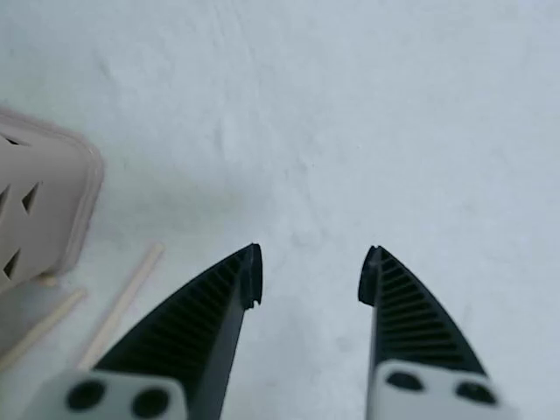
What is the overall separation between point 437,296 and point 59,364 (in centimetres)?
19.7

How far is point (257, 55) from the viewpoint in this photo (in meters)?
0.189

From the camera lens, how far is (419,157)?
19.2 cm

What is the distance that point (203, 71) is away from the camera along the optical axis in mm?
190

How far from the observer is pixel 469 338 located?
0.653 feet

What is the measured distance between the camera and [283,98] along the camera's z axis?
0.624 feet

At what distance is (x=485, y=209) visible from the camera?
7.61 inches

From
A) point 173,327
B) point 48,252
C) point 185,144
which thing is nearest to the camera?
point 173,327

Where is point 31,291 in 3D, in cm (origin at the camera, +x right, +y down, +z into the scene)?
(-13.1, 4.2, 20.2)

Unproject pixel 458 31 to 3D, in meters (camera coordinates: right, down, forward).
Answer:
(0.080, -0.084, 0.186)

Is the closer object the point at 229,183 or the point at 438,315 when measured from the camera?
the point at 438,315

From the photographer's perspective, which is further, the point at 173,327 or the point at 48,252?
the point at 48,252

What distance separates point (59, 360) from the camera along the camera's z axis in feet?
0.673

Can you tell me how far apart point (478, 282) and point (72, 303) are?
0.671 feet

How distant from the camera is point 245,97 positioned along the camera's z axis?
0.191 metres

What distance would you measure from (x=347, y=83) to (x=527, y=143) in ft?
0.297

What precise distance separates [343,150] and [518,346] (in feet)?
0.435

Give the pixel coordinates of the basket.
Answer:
(39, 210)
